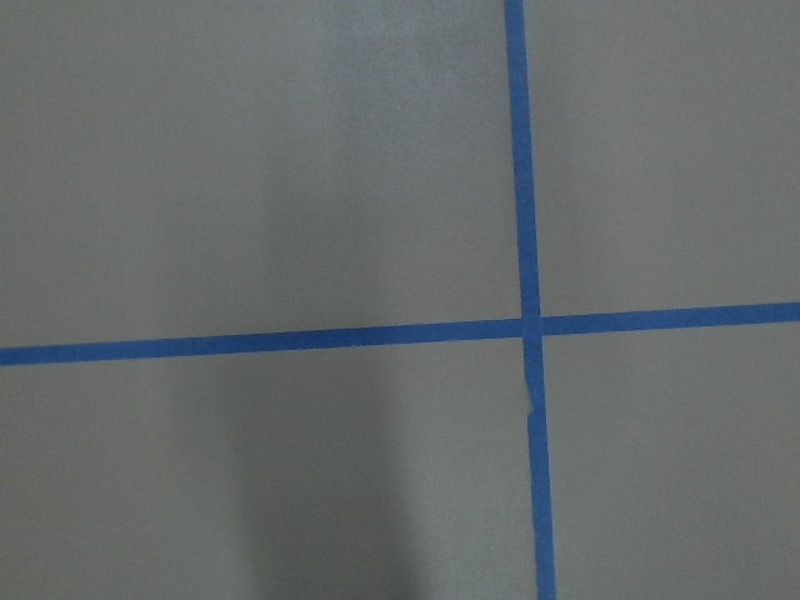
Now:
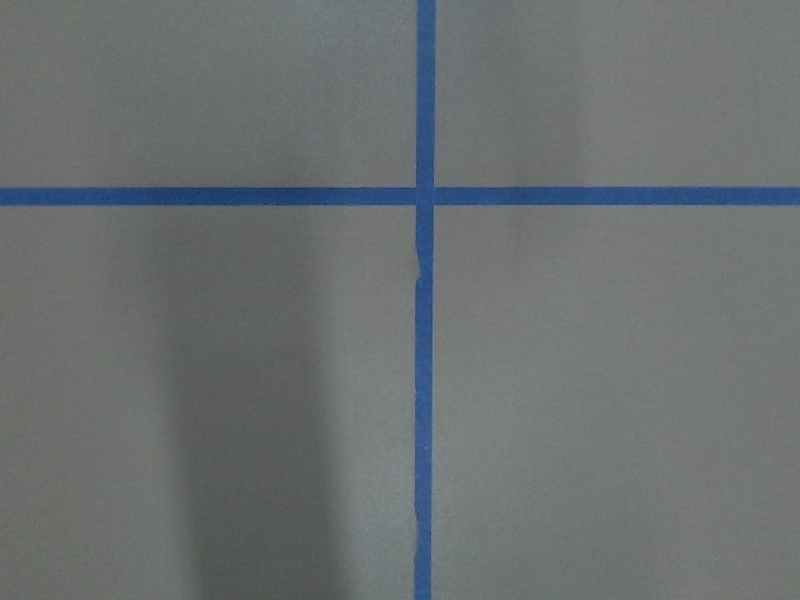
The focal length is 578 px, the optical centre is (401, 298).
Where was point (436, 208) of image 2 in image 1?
[545, 338]
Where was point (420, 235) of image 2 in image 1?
[529, 368]
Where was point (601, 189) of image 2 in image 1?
[720, 309]
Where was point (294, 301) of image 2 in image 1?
[400, 444]
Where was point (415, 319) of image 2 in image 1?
[529, 457]
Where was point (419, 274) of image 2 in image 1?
[530, 409]
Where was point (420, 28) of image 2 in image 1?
[517, 158]
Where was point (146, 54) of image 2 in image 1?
[243, 202]
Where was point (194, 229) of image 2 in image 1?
[294, 373]
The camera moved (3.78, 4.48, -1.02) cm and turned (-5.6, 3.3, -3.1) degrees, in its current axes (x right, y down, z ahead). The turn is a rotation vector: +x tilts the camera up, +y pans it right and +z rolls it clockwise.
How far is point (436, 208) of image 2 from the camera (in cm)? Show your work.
Same point in image 1: (545, 338)
Lens distortion: small
Corrected for the turn = (545, 338) rotated by (5.6, -3.3, 3.1) degrees = (509, 288)
Disparity in y = 288 - 208 = 80 px
Pixels from centre = 288 - 298 = -10 px
Depth = (focal length · move down - pixels from centre · move ahead) / disparity = (578 · 4.48 - (-10) · (-1.02)) / 80 = (2589.44 - 10.2) / 80 = 2579.24 / 80 = 32.2 cm
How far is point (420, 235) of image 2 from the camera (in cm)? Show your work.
Same point in image 1: (529, 368)
Lens distortion: small
Corrected for the turn = (529, 368) rotated by (5.6, -3.3, 3.1) degrees = (491, 317)
Disparity in y = 317 - 235 = 82 px
Pixels from centre = 317 - 298 = 19 px
Depth = (focal length · move down - pixels from centre · move ahead) / disparity = (578 · 4.48 - 19 · (-1.02)) / 82 = (2589.44 - (-19.38)) / 82 = 2608.82 / 82 = 31.8 cm
